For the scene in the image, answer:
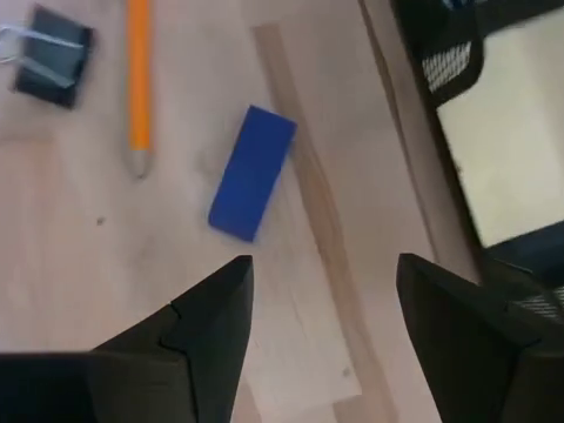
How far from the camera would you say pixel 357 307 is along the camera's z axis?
15.4 cm

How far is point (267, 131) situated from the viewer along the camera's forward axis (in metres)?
0.145

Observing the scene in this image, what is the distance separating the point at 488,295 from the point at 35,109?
173 mm

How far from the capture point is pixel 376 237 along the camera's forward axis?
0.152 meters

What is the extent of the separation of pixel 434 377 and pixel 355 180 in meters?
0.083

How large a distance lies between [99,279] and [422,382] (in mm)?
139

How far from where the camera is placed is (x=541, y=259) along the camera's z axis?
0.145 metres

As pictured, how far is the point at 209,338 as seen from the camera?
0.068 m

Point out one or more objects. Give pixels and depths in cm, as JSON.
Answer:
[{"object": "blue eraser", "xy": [253, 173], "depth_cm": 14.6}, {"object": "black binder clip", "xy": [47, 53], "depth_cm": 14.7}]

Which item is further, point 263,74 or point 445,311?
point 263,74

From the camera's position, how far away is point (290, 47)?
149 millimetres

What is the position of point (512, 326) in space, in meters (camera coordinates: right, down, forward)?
(0.039, 0.020, 0.063)

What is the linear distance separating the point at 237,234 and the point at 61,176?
0.250 ft

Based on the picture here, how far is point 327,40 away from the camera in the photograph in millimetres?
148

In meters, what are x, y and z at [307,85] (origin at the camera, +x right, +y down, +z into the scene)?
(0.010, -0.050, 0.150)

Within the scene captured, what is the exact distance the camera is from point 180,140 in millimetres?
154
